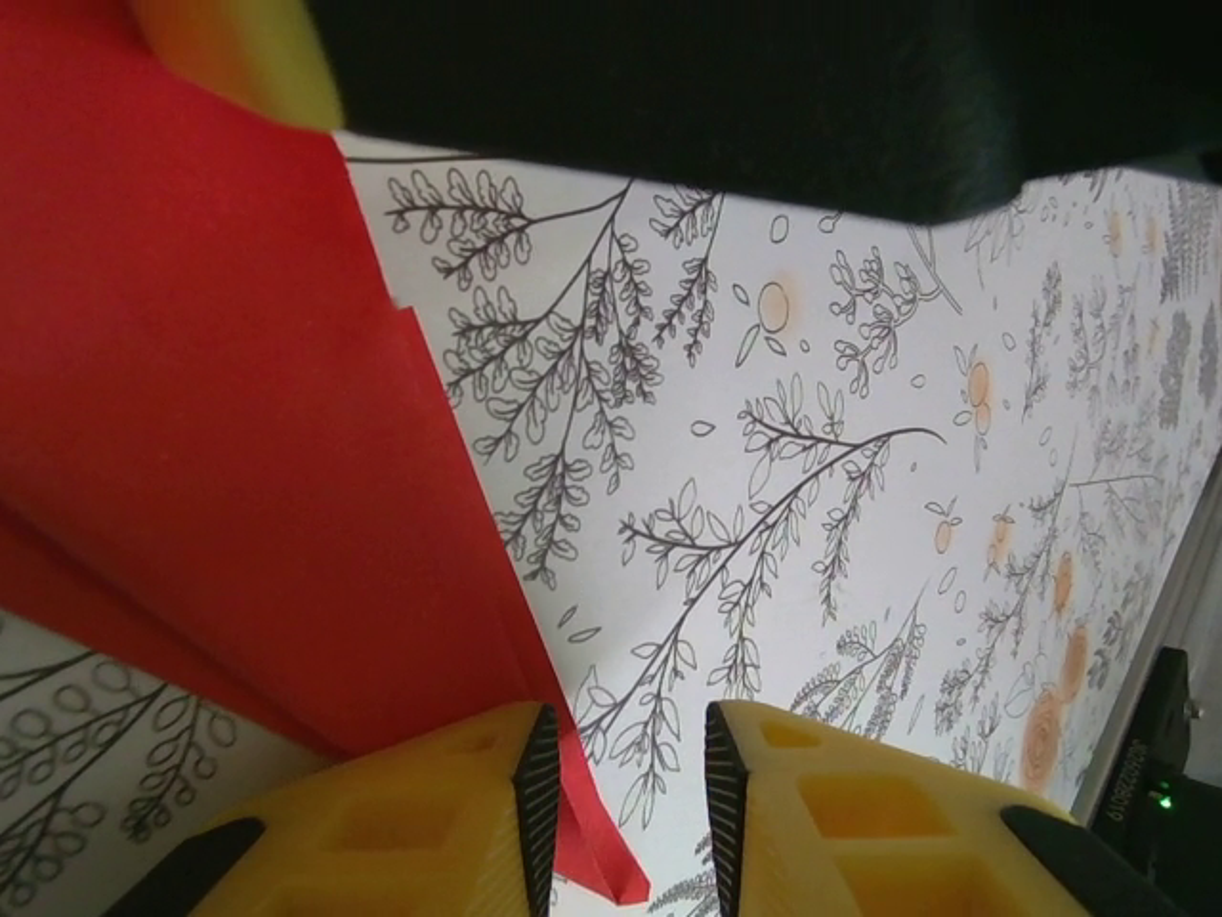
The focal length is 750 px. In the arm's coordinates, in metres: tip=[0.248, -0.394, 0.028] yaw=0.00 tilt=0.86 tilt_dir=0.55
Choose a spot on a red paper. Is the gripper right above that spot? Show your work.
Red paper: at (226, 421)
Spot straight below the gripper: (566, 706)
Offset right in the picture ≈ -0.043 m
Offset up in the picture ≈ 0.039 m
Picture right, in the arm's axes = (cos(yaw), sin(yaw)) = (cos(0.00), sin(0.00)) = (1.000, 0.000)
Picture up, in the arm's axes = (-sin(yaw), cos(yaw)) = (0.000, 1.000)
Move = offset right × picture right + offset up × picture up = -0.043 × (1.000, 0.000) + 0.039 × (0.000, 1.000) = (-0.043, 0.039) m
Goal = tip + move = (0.248, -0.394) + (-0.043, 0.039) = (0.205, -0.355) m
Length of the move = √((-0.043)² + 0.039²) = 0.058 m
Lined up (within 0.02 m)? 0.058 ≥ 0.02, so no
